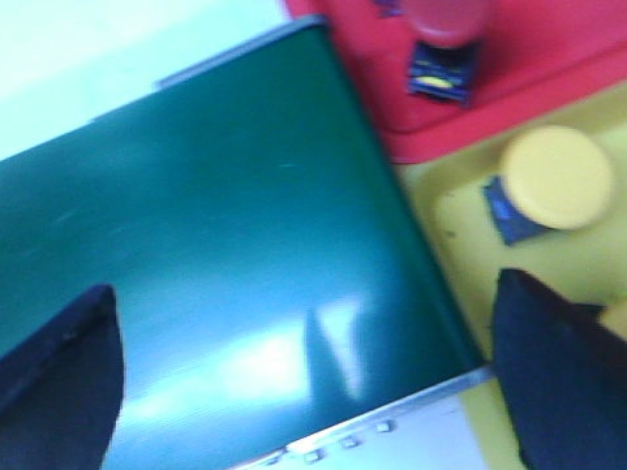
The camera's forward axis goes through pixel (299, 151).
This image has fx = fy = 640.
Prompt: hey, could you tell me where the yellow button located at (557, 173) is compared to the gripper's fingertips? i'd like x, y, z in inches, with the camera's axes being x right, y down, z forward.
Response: (3.5, -0.9, 4.6)

